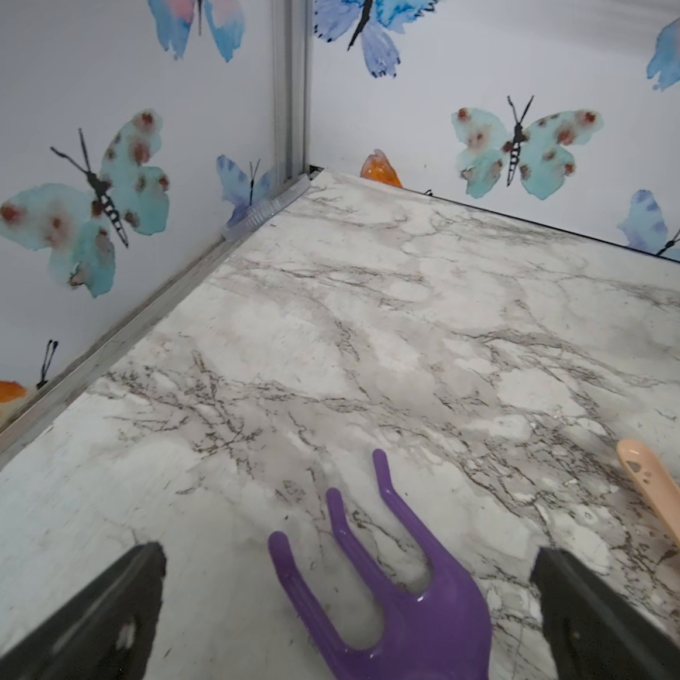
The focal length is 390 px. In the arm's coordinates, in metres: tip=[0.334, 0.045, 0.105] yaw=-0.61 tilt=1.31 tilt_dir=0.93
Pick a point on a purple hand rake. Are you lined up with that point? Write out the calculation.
Purple hand rake: at (394, 618)
Going straight down, the gripper lands at: (325, 659)
Error right in the image: about 0.029 m
Error up in the image: about 0.014 m
Image right, in the arm's axes = (cos(yaw), sin(yaw)) = (cos(-0.61), sin(-0.61)) = (0.820, -0.573)
Image up, in the arm's axes = (-sin(yaw), cos(yaw)) = (0.573, 0.820)
Move = error right * image right + error up * image up = 0.029 * (0.820, -0.573) + 0.014 * (0.573, 0.820) = (0.032, -0.005) m
Goal = tip + move = (0.334, 0.045) + (0.032, -0.005) = (0.366, 0.040) m
Length of the move = sqrt(0.032^2 + (-0.005)^2) = 0.032 m
Lined up (within 0.02 m)? 0.032 >= 0.02, so no
